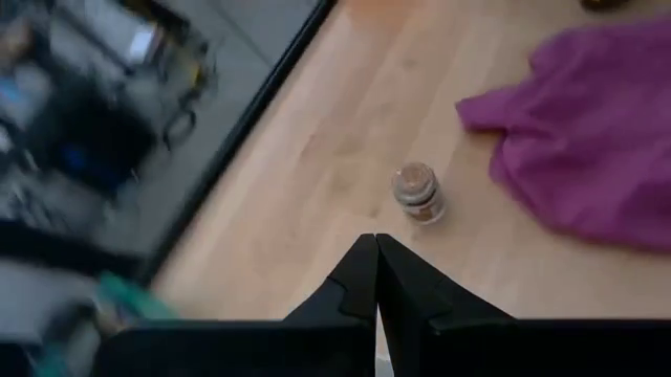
Q1. The white-lidded spice jar — how wide is it in reality (millimetres)? Roughly is fine. Tell me briefly.
A1. Looks like 37 millimeters.

